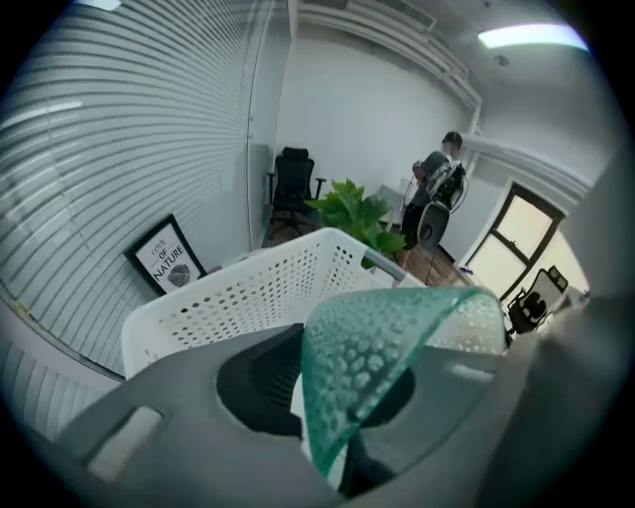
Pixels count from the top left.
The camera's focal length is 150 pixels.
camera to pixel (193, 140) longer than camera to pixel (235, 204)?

No

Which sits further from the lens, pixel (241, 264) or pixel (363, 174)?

Pixel (363, 174)

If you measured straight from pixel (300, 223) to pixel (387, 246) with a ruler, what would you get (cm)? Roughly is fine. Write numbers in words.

One hundred ninety centimetres

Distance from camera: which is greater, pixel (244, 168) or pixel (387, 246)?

Pixel (244, 168)

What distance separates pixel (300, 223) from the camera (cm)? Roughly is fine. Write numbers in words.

Two hundred eighteen centimetres

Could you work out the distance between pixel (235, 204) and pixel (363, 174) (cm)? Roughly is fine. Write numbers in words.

Two hundred eight centimetres

